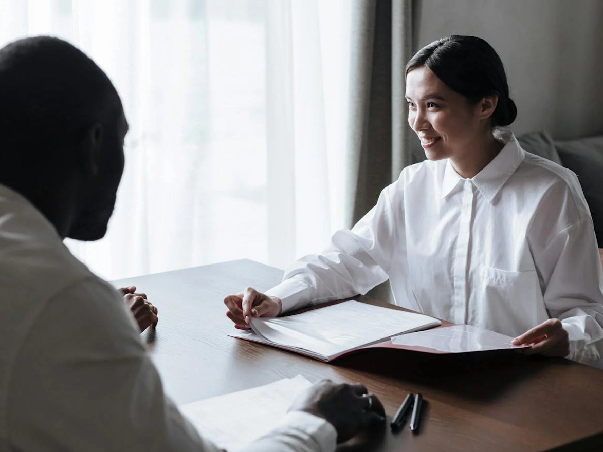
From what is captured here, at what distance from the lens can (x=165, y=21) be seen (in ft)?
7.55

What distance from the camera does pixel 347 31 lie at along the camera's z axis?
270 cm

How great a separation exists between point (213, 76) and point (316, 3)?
45cm

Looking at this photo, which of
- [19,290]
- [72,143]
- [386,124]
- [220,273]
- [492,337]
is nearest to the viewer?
[19,290]

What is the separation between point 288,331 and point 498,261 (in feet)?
1.77

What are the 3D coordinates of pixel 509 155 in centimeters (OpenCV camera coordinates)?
(45, -15, 166)

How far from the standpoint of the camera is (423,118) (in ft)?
5.52

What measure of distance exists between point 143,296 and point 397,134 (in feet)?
4.80

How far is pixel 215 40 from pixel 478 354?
156 cm

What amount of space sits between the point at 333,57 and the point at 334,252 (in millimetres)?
1253

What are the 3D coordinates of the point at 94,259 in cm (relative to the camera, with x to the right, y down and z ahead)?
(-62, 10, 225)

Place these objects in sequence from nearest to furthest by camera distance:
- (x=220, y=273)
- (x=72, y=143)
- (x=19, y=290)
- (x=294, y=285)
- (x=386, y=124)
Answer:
(x=19, y=290)
(x=72, y=143)
(x=294, y=285)
(x=220, y=273)
(x=386, y=124)

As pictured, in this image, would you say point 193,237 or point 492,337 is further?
point 193,237

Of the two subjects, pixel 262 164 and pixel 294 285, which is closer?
pixel 294 285

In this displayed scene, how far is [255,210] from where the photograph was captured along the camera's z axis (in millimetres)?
2607

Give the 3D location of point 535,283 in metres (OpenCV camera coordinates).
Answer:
(0.47, 0.12, 1.54)

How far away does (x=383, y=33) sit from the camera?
2.70m

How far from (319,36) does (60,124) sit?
6.48 ft

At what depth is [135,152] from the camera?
228cm

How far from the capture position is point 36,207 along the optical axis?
0.75 metres

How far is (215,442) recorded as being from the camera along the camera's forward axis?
89cm

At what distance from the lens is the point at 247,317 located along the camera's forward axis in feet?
4.49
